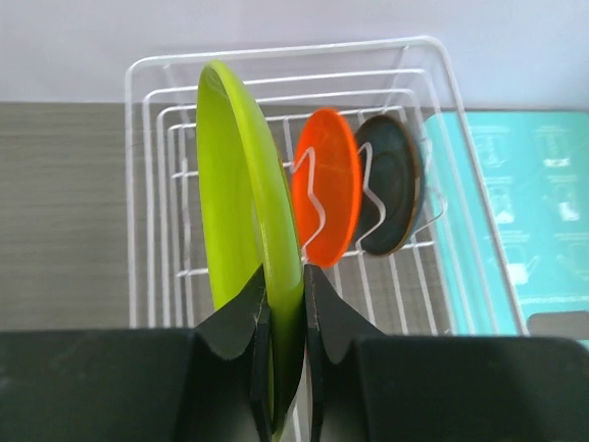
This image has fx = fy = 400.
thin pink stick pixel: no thin pink stick visible
pixel of the orange plate: 328,200
farther from viewpoint the lime-green plate vs the surface at 10,184: the surface at 10,184
dark round plate in frame: yes
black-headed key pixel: no black-headed key in this image
more remote of the surface at 325,352 and the surface at 41,145: the surface at 41,145
teal board visible: yes
